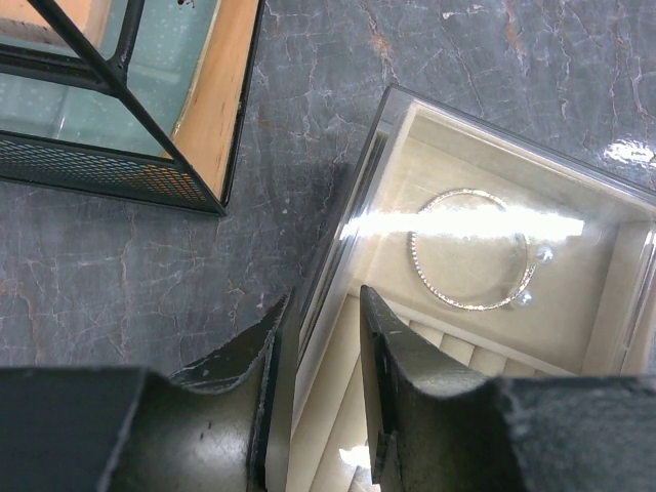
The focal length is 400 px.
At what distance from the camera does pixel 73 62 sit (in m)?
0.090

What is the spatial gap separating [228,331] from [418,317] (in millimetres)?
126

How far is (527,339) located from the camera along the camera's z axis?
18.1 cm

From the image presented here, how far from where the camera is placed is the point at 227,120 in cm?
24.5

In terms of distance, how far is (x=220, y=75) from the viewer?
24.7 cm

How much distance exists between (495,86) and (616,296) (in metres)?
0.175

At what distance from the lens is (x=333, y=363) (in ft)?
0.538

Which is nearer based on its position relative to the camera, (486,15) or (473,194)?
(473,194)

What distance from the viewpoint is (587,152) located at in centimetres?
28.9

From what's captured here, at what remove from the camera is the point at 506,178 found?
0.185 metres

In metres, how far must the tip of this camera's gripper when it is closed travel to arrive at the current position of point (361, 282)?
0.030

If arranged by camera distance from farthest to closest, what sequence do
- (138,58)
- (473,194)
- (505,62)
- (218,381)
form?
(505,62) > (138,58) > (473,194) > (218,381)

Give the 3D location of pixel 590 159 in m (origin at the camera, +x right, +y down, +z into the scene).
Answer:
(0.186, -0.064, 0.289)

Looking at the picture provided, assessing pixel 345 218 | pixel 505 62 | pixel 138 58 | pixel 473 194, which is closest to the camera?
pixel 345 218

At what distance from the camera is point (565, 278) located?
18.5 cm

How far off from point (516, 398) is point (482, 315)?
0.513 ft

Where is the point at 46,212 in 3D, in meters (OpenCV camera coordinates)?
(-0.173, -0.021, 0.239)

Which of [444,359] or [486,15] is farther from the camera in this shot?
[486,15]

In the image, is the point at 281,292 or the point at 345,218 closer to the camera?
the point at 345,218

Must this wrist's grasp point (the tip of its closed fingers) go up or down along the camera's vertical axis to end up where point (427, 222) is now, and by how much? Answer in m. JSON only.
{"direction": "up", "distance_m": 0.030}

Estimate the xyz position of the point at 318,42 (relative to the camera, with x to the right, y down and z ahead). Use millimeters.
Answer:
(-11, -140, 273)

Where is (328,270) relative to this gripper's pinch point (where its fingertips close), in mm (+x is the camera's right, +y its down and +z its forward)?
(0, -10, 12)

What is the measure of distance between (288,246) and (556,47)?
24.7 centimetres

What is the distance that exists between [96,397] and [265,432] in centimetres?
5.4

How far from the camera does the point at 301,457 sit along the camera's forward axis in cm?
16.0

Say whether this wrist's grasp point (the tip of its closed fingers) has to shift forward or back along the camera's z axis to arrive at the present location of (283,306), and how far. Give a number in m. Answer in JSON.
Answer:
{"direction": "back", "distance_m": 0.025}

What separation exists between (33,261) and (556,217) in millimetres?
287
